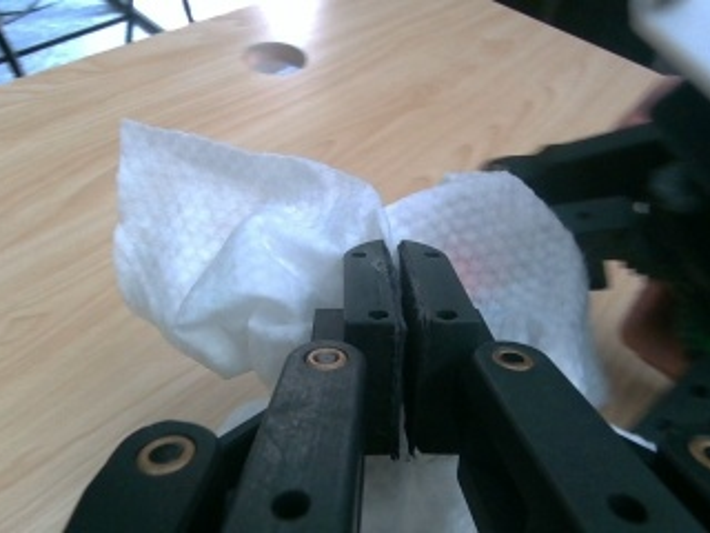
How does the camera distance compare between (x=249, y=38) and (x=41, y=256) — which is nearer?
(x=41, y=256)

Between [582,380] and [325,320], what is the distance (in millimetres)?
68

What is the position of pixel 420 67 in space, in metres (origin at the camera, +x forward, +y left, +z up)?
(0.386, -0.052, 0.159)

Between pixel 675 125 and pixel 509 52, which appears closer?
pixel 675 125

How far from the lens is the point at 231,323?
128mm

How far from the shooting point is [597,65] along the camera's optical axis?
421mm

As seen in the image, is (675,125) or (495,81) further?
(495,81)

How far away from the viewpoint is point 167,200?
0.142 metres

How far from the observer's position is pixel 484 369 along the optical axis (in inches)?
2.71

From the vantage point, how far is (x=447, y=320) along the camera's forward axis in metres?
0.077

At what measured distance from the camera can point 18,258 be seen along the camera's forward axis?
0.231m

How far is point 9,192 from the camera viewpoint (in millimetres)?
257

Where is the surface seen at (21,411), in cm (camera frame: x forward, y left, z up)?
(18.5, 13.1, -5.7)

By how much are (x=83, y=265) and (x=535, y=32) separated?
0.431 metres

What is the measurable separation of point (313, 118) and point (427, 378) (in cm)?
27.8

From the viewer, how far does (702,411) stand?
102mm

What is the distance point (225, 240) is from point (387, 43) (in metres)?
0.328

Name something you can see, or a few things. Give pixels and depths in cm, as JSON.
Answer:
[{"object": "white wet wipe", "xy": [242, 267], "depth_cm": 12.3}]
